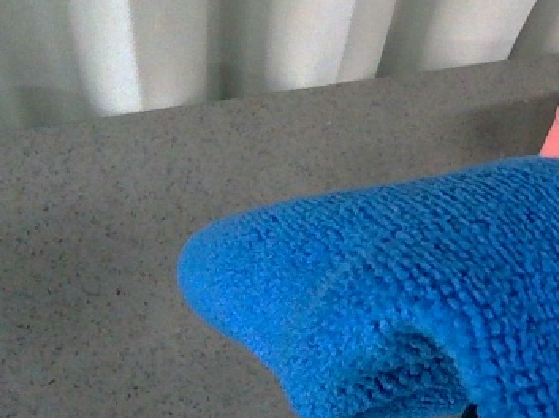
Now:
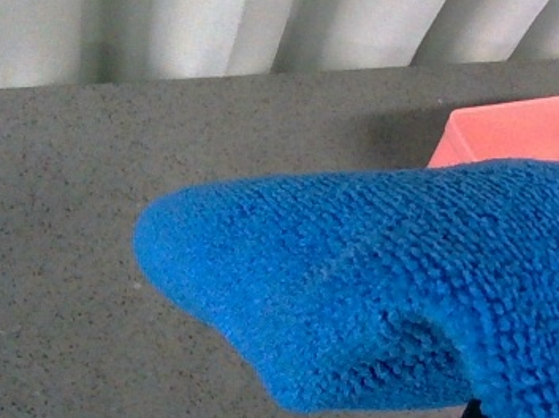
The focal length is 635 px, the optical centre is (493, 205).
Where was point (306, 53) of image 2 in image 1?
[409, 55]
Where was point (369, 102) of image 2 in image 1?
[473, 97]
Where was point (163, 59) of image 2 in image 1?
[280, 73]
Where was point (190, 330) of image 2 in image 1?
hidden
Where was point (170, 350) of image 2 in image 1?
hidden
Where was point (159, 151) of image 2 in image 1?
[284, 158]
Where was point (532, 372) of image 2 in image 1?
on the gripper
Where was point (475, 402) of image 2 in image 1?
on the gripper
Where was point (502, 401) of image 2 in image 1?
on the gripper
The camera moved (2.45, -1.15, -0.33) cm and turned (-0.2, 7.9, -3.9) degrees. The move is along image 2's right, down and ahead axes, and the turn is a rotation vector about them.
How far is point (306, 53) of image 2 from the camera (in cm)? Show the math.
Same point in image 1: (409, 55)
Lens distortion: small
With the camera's turn undone = (409, 55) rotated by (0.2, -7.9, 3.9) degrees = (329, 40)
Disparity in x = 329 − 306 = 23 px
Pixels from centre = 329 − 493 = -164 px
Depth = (focal length × move right − pixels from centre × move ahead) / disparity = (635 × 2.45 − (-164) × (-0.33)) / 23 = (1555.75 − 54.12) / 23 = 1501.63 / 23 = 65.3 cm
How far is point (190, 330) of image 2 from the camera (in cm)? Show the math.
Same point in image 1: hidden, so can't triangulate
Depth by eye ≈ 42.7 cm
